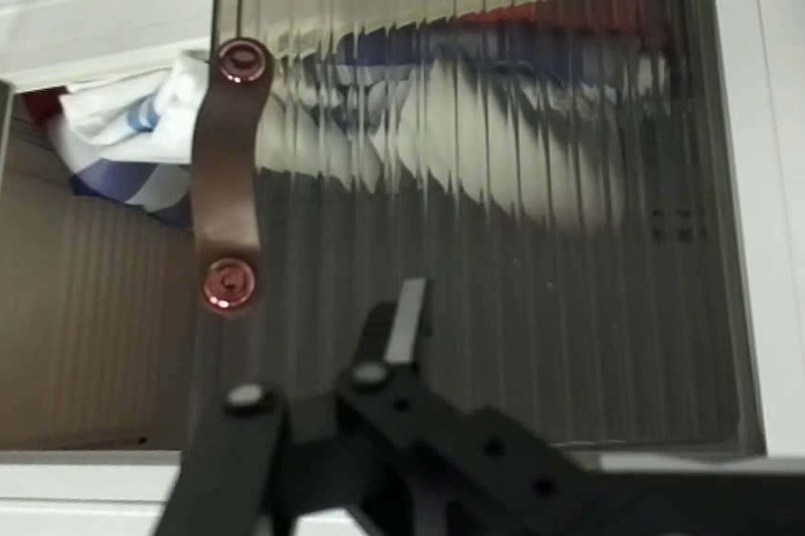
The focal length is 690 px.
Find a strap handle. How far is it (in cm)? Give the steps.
Location: (226, 185)
Edges: (191, 173), (254, 177)
Size in pixels = sqrt((254 - 191)**2 + (177 - 173)**2) = 63 px
Real size ~ 2.0 cm
Depth = focal length * real size / size in pixels = 690 * 2.0 / 63 = 21.9 cm
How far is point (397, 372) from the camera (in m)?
0.12
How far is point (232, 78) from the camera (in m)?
0.24
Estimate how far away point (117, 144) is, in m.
0.38
